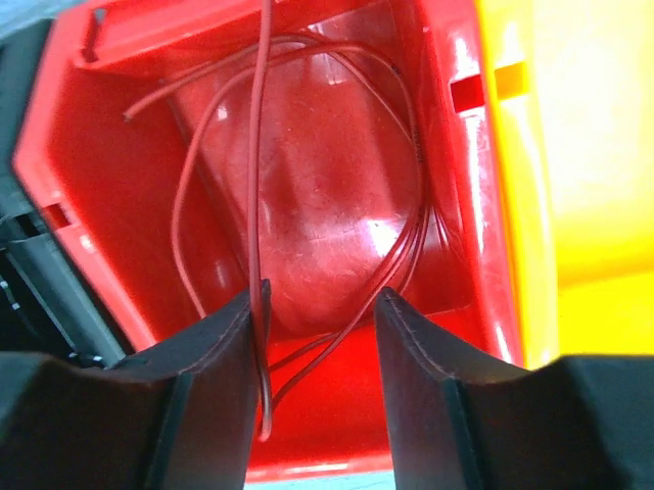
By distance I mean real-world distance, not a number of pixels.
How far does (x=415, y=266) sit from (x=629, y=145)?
0.10m

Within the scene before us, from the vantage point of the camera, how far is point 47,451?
38 mm

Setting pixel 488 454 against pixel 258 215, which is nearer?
pixel 488 454

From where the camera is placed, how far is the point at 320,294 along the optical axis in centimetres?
20.2

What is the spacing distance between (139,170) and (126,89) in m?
0.03

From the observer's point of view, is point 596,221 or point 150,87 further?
point 596,221

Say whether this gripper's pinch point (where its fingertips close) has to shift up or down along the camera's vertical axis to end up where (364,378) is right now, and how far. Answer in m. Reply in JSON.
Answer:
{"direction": "down", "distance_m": 0.043}

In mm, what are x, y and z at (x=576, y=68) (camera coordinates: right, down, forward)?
(95, -68, 152)

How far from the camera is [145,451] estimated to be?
57 millimetres

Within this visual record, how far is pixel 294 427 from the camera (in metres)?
0.17

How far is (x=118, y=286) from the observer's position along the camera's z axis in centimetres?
12.1

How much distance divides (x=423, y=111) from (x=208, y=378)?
0.398 feet

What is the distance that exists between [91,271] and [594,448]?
126 mm

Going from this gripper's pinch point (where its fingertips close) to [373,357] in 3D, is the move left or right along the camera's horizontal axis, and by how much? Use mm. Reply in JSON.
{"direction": "right", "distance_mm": 24}

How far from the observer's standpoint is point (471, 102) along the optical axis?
91mm

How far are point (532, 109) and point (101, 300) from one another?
0.433 feet

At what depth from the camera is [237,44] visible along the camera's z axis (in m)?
0.14

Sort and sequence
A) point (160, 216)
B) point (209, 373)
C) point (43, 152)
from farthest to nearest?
point (160, 216) > point (43, 152) > point (209, 373)

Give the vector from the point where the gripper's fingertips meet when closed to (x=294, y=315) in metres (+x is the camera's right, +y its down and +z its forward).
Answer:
(-0.015, 0.019, 0.059)

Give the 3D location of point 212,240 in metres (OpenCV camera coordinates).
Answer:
(-0.051, -0.002, 0.177)

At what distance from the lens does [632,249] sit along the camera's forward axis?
18.0 cm

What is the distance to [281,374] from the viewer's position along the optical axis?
199mm

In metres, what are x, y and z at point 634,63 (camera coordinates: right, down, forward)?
(0.116, -0.069, 0.150)

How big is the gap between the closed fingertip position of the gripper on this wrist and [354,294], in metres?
0.05

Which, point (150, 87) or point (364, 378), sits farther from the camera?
point (364, 378)

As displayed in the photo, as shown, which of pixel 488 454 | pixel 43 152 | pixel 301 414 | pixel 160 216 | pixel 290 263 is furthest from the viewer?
pixel 290 263

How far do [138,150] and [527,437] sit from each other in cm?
14.4
